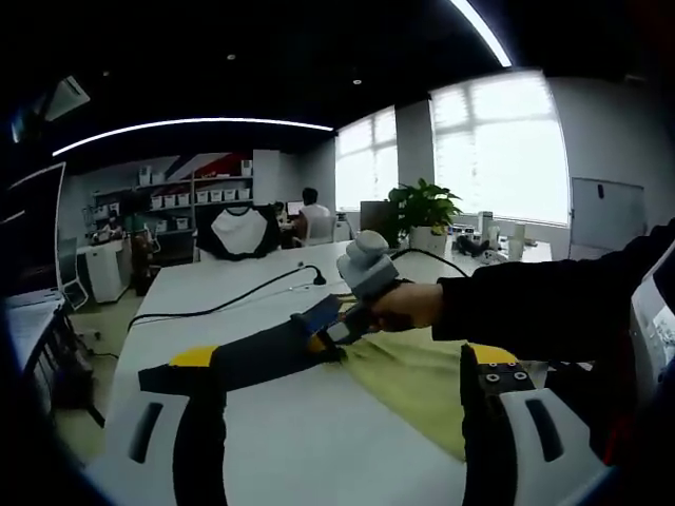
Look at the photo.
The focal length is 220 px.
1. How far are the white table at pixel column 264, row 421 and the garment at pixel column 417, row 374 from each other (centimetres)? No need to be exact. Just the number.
20
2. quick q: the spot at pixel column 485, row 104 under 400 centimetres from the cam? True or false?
true
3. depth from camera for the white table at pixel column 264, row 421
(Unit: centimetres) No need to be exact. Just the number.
18
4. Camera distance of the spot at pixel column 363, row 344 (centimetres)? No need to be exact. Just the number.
33
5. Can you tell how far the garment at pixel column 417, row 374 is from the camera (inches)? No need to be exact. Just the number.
10
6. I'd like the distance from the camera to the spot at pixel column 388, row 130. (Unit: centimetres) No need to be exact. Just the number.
317
